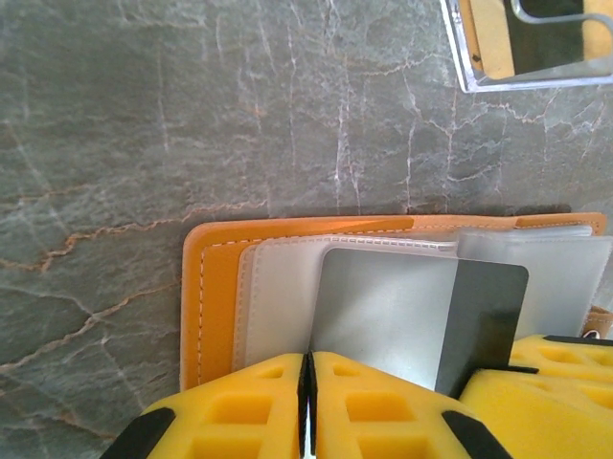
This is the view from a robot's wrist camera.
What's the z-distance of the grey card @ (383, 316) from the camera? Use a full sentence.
The depth of the grey card @ (383, 316) is 9.6 cm.
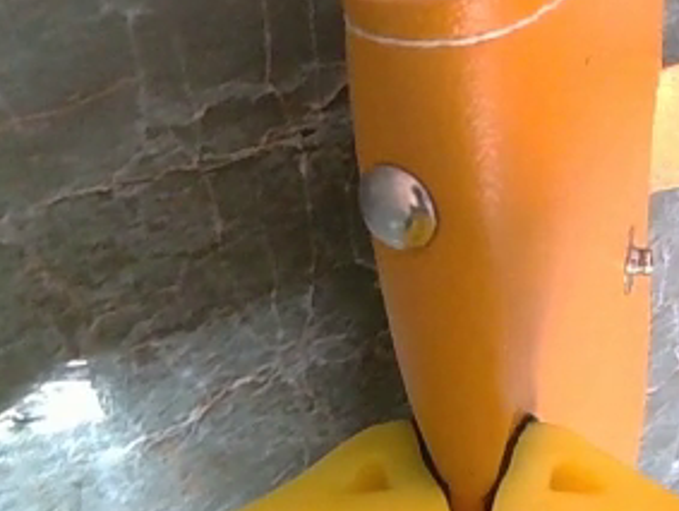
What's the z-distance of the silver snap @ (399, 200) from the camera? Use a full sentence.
The depth of the silver snap @ (399, 200) is 7.1 cm.
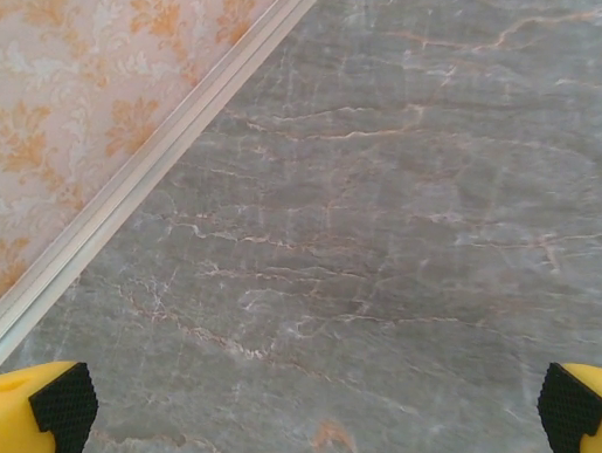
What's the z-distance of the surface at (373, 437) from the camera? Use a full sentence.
The depth of the surface at (373, 437) is 20.3 cm.
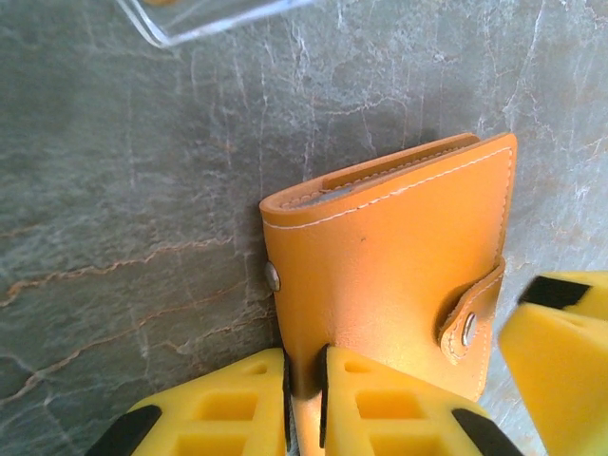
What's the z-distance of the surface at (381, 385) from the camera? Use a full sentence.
The depth of the surface at (381, 385) is 7.1 cm.
